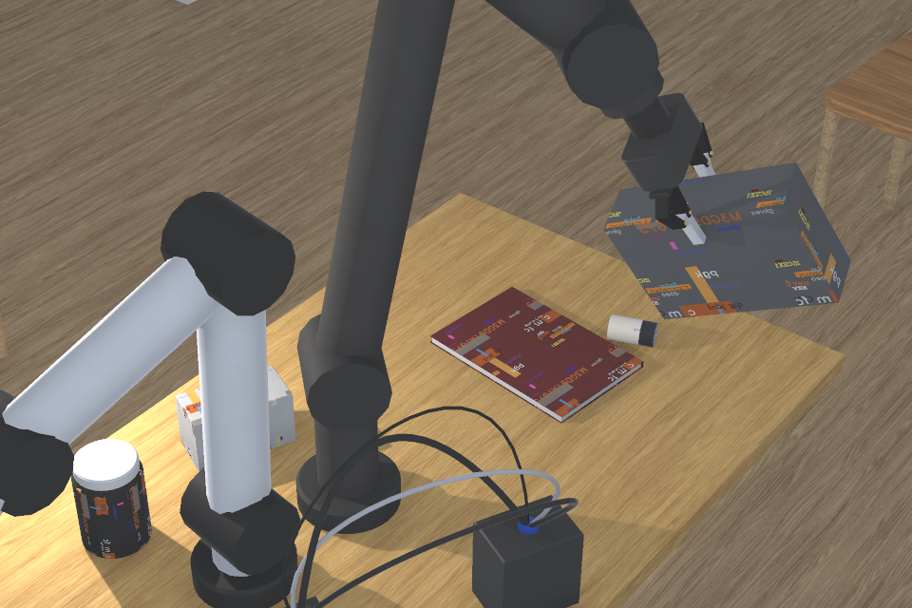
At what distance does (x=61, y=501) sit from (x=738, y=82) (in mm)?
2925

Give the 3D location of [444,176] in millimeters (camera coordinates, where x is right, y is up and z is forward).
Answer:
(-29, 313, 4048)

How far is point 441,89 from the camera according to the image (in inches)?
173.08

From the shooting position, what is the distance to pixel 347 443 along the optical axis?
1.82 metres

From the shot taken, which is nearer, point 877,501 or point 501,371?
point 501,371

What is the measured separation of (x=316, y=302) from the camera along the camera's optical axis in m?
2.23

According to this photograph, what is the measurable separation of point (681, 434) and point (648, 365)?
138mm

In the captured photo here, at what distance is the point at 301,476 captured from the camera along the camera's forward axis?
74.67 inches

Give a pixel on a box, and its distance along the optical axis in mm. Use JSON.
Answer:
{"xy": [741, 247], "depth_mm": 1744}

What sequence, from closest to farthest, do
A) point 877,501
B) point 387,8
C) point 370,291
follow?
point 387,8 → point 370,291 → point 877,501

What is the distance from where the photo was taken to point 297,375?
6.890 feet

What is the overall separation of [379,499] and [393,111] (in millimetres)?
494

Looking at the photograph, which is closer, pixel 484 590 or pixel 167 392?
pixel 484 590

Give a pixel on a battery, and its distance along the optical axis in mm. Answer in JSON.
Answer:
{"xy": [632, 331], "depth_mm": 2137}

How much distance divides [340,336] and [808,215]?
0.50m

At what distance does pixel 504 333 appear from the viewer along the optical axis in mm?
2155

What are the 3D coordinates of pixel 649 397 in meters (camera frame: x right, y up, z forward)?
(0.242, -0.117, 2.070)

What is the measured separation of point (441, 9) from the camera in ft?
5.04

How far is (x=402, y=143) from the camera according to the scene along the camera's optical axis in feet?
5.27
